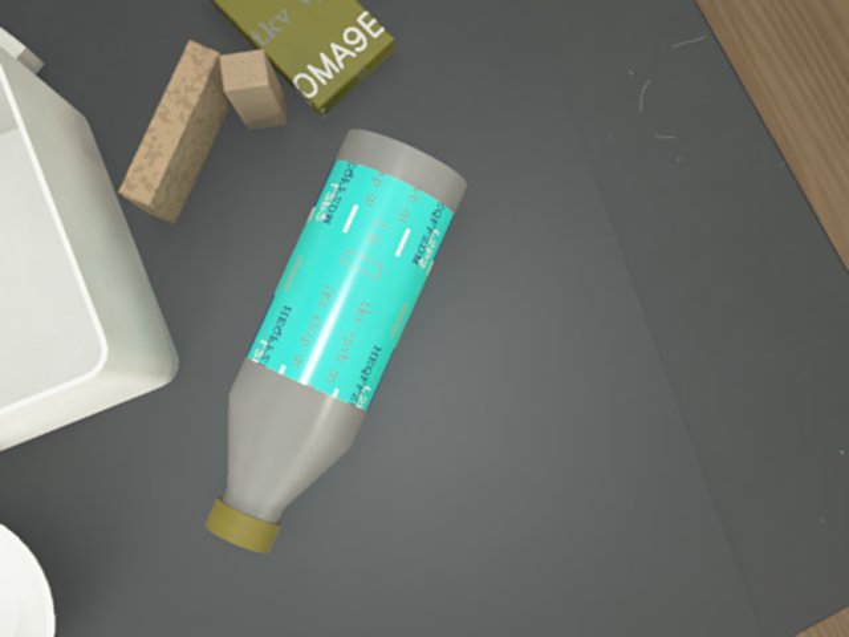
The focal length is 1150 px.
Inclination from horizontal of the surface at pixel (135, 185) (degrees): 0
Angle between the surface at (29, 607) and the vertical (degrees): 46
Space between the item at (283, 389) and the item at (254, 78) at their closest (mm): 32
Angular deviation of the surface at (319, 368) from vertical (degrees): 80
